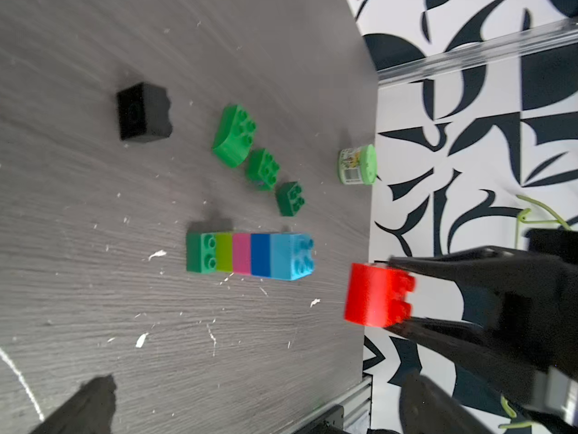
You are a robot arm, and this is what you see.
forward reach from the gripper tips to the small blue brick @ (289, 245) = 132 mm
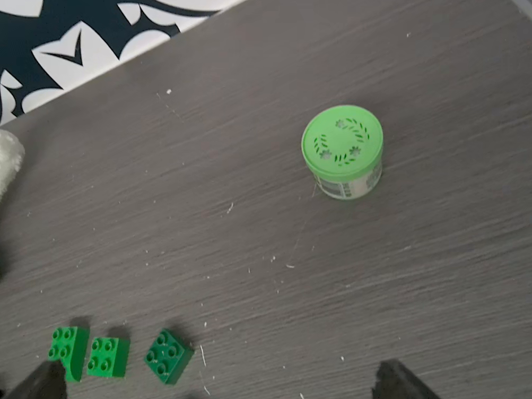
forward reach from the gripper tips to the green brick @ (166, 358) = 154 mm
